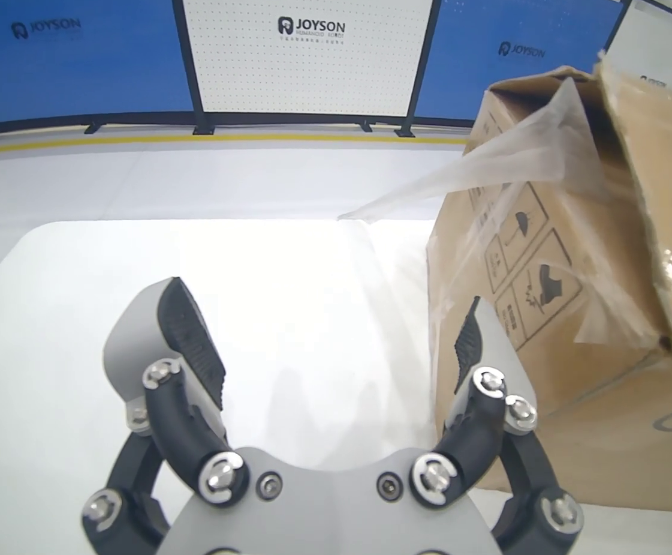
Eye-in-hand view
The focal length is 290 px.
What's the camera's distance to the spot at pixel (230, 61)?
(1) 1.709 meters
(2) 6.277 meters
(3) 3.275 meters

(1) 1.709 meters

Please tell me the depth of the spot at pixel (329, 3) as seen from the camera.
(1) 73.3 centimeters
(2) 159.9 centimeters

(2) 159.9 centimeters

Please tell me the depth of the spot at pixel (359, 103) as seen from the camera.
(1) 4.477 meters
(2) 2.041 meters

(2) 2.041 meters

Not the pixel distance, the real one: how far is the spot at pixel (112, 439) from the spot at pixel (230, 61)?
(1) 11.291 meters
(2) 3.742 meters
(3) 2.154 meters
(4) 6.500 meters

(3) 2.154 meters

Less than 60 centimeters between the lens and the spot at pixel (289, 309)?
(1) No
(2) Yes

(2) Yes

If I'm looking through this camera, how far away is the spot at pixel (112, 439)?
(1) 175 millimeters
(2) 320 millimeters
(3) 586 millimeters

(1) 175 millimeters

